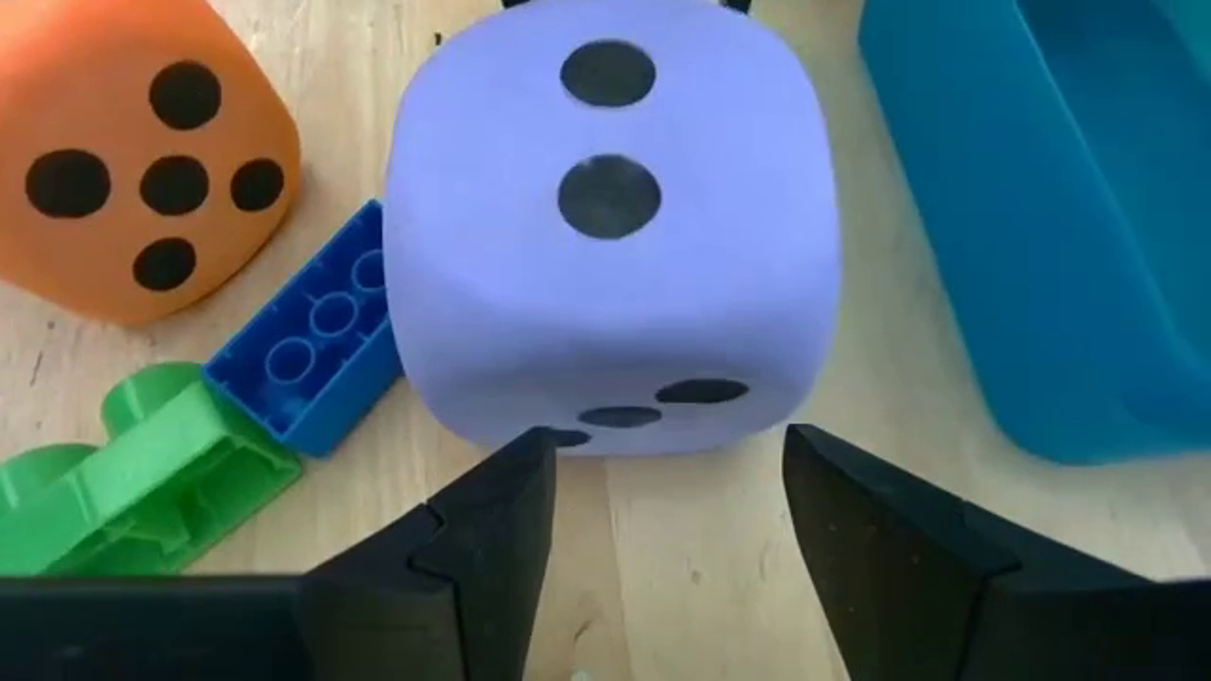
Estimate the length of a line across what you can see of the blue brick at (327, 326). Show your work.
Real span ≈ 3.7 cm
Edges: (286, 286), (388, 387)
Apparent span = √((388 − 286)² + (387 − 286)²) = 144 px
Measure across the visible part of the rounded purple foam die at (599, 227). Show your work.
Real span ≈ 7.6 cm
Edges: (385, 227), (837, 227)
Apparent span = 837 − 385 = 452 px
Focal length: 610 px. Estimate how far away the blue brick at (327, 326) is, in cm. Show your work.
Depth = focal length × real span ÷ apparent span = 610 × 3.7 ÷ 144 = 15.7 cm
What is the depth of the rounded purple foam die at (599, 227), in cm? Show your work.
Depth = focal length × real span ÷ apparent span = 610 × 7.6 ÷ 452 = 10.3 cm
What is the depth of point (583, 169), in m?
0.104
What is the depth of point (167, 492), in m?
0.137
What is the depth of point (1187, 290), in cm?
17.7
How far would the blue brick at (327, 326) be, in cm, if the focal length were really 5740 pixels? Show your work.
Depth = focal length × real span ÷ apparent span = 5740 × 3.7 ÷ 144 = 147.5 cm
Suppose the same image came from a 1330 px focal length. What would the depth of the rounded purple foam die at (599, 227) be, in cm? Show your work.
Depth = focal length × real span ÷ apparent span = 1330 × 7.6 ÷ 452 = 22.4 cm
